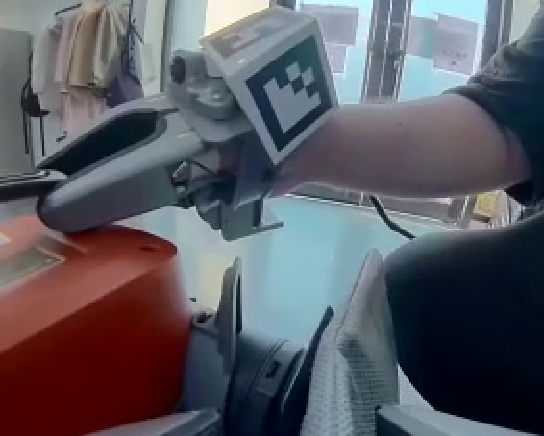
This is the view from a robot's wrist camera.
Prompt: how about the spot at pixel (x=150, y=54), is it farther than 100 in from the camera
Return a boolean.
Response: false

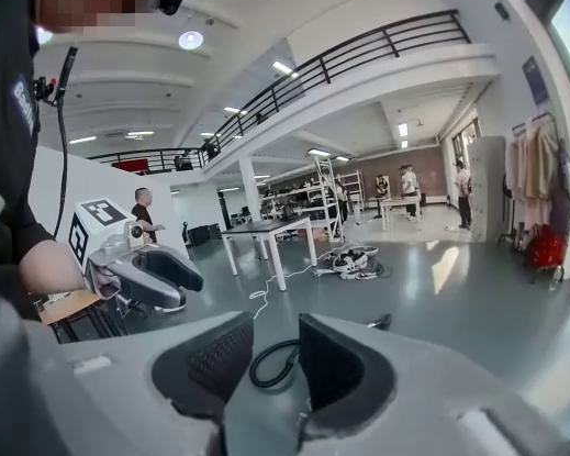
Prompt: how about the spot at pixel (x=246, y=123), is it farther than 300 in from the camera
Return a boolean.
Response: false

